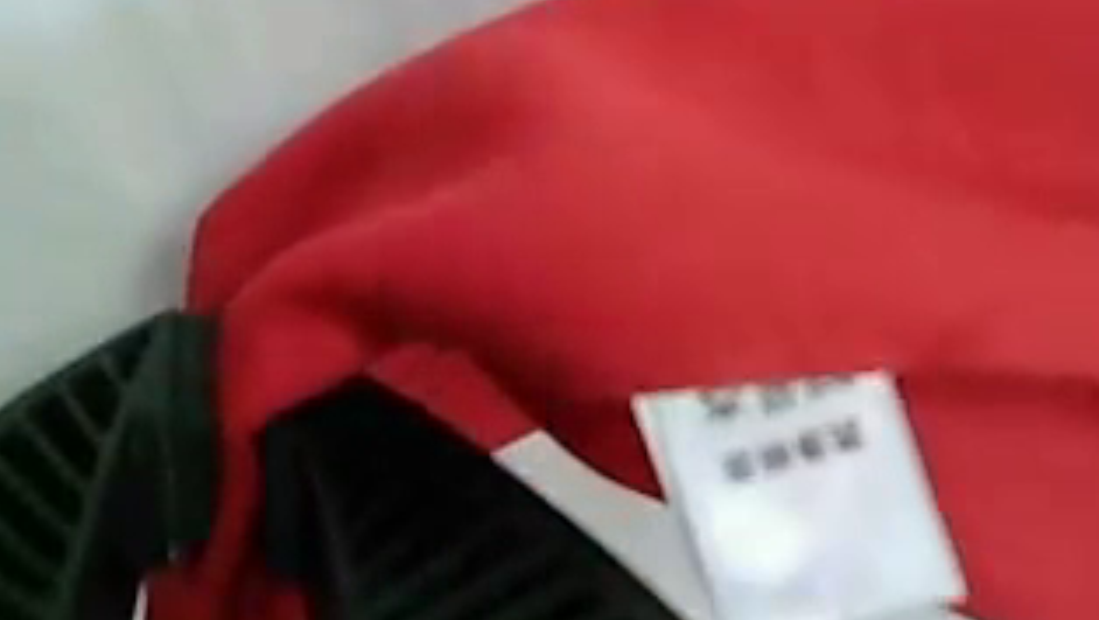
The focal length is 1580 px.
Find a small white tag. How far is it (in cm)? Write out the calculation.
Pixel: (799, 495)
Opposite edges: (690, 537), (918, 456)
Size in pixels = √((918 − 690)² + (537 − 456)²) = 242 px
Real size ≈ 2.0 cm
Distance = focal length × real size / size in pixels = 1580 × 2.0 / 242 = 13.1 cm
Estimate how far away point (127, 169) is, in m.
0.142
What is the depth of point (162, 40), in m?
0.138
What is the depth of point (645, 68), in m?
0.126
